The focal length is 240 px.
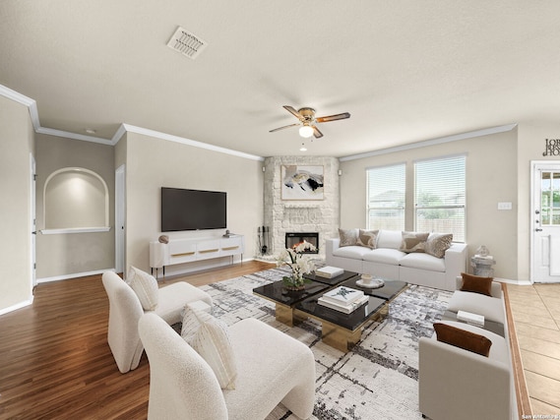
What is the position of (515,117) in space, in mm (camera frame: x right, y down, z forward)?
(3629, -1426, 3491)

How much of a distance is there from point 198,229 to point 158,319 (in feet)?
13.0

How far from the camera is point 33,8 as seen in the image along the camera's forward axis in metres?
1.75

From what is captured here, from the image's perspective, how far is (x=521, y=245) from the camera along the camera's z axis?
3.83 metres

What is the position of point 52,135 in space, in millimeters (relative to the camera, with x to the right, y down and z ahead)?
(-4049, -1339, 4471)

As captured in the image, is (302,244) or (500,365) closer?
(500,365)

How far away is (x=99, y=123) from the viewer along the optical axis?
4.04 meters

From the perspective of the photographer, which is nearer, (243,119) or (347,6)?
(347,6)

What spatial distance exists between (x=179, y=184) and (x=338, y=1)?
4126mm

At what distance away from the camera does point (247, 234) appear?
610 centimetres

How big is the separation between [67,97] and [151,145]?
135 centimetres

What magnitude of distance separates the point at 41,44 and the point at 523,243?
6656mm

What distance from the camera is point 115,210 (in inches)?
200

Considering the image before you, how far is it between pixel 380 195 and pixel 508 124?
8.37ft

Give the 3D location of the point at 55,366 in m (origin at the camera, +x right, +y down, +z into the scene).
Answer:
(-1.82, 1.28, 2.04)

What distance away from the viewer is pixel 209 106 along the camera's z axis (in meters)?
3.31

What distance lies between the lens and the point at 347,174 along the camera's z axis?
20.4 feet

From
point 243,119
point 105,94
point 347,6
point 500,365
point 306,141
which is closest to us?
point 500,365

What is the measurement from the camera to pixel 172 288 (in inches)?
107

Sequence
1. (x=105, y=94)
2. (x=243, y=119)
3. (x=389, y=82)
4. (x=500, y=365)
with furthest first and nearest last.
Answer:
(x=243, y=119) → (x=105, y=94) → (x=389, y=82) → (x=500, y=365)

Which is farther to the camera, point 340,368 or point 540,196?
point 540,196

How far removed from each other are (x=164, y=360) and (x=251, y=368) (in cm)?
51

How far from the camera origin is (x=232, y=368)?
117cm
